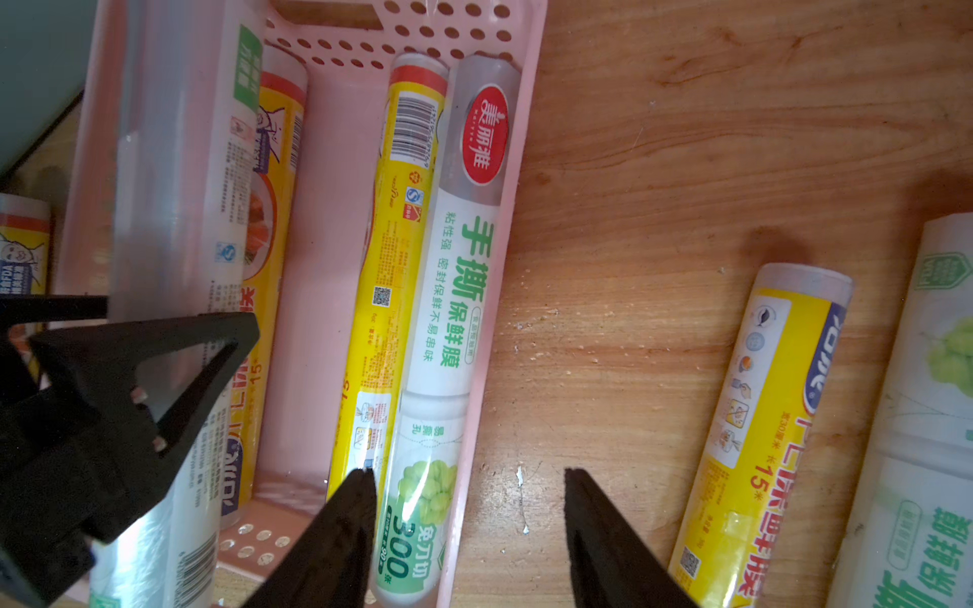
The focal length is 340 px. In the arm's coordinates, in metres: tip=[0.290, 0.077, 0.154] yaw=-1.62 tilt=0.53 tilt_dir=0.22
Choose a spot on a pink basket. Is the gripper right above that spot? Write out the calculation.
Pink basket: at (346, 55)
Going straight down, the gripper lands at: (510, 386)
Gap right in the image: about -0.107 m
Gap up in the image: about 0.206 m
Image right, in the arm's axes = (cos(yaw), sin(yaw)) = (cos(-1.62), sin(-1.62)) = (-0.049, -0.999)
Image up, in the arm's axes = (-sin(yaw), cos(yaw)) = (0.999, -0.049)
Move = gap right * image right + gap up * image up = -0.107 * (-0.049, -0.999) + 0.206 * (0.999, -0.049) = (0.211, 0.097) m
Target = tip + move = (0.290, 0.077) + (0.211, 0.097) = (0.501, 0.174) m
Length of the move = sqrt(0.211^2 + 0.097^2) = 0.232 m
Lined up (within 0.02 m)? 0.232 >= 0.02, so no
